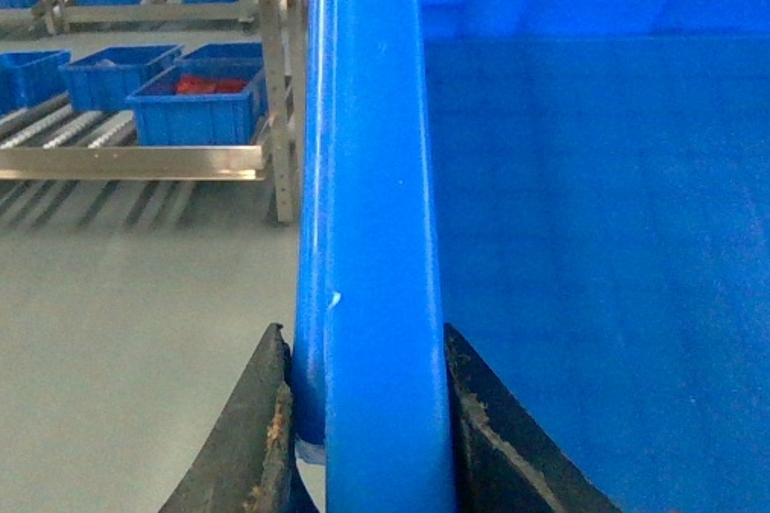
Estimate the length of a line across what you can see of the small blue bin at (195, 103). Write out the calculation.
Physical span ~ 39.8 cm
Opposite edges: (128, 103), (265, 103)
Apparent span = 265 - 128 = 137 px
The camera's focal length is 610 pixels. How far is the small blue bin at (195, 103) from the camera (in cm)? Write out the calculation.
Distance from the camera = focal length * physical span / apparent span = 610 * 39.8 / 137 = 177.2 cm
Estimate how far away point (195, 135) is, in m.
1.749
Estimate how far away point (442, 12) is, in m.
0.280
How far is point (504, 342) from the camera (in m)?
0.236
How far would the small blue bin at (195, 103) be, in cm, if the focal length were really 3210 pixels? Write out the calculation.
Distance from the camera = focal length * physical span / apparent span = 3210 * 39.8 / 137 = 932.5 cm
